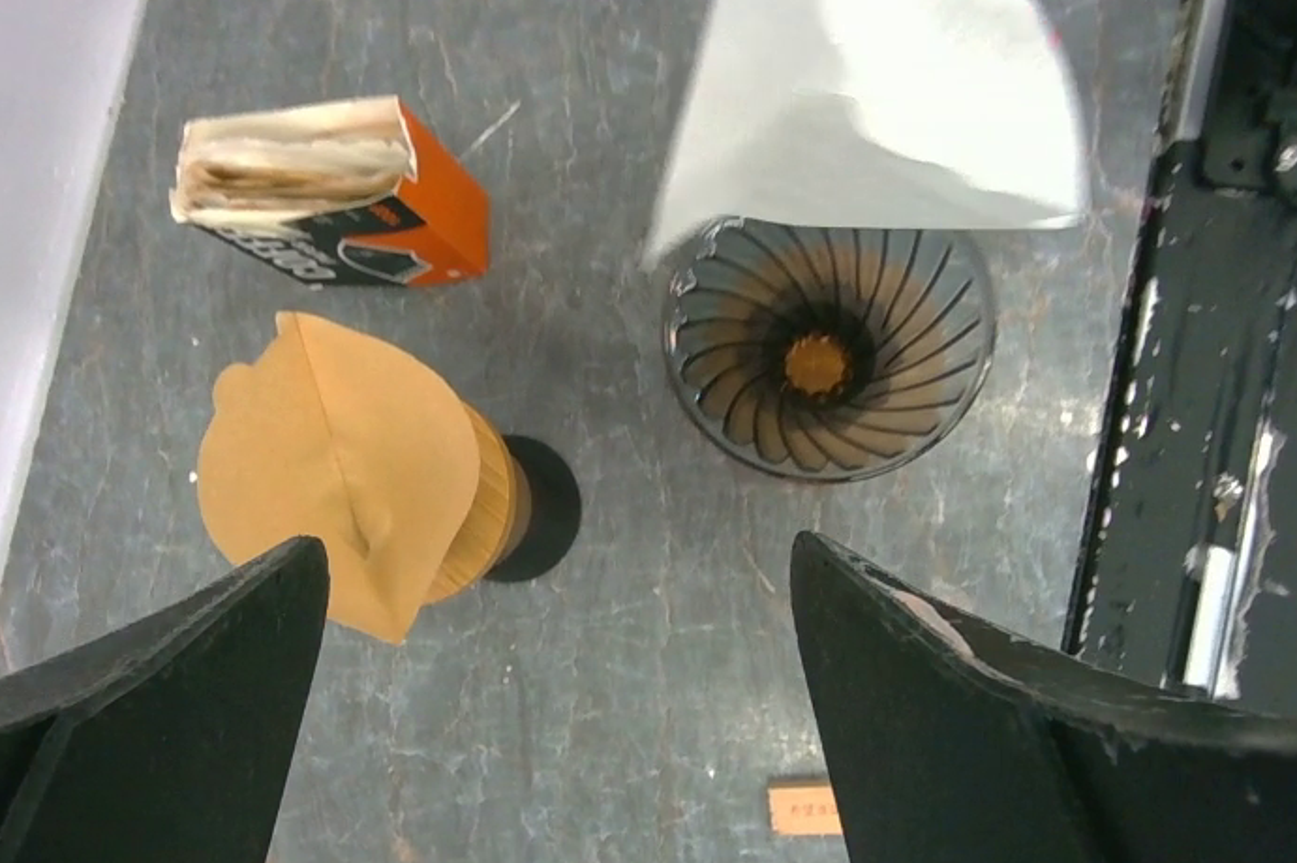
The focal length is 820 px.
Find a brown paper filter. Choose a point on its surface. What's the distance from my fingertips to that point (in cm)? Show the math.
Where the fingertips would meet: at (554, 549), depth ≈ 14.9 cm
Brown paper filter: at (338, 453), depth ≈ 34.4 cm
Ahead = object depth - fingertip depth = 34.4 - 14.9 = 19.5 cm
Right of the fingertips ≈ -9.4 cm
Down from the fingertips ≈ -1.6 cm
Distance = √(ahead² + right² + down²) = √(19.5² + (-9.4)² + (-1.6)²) = 21.7 cm
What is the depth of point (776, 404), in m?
0.32
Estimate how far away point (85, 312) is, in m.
0.61
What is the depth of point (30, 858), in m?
0.07
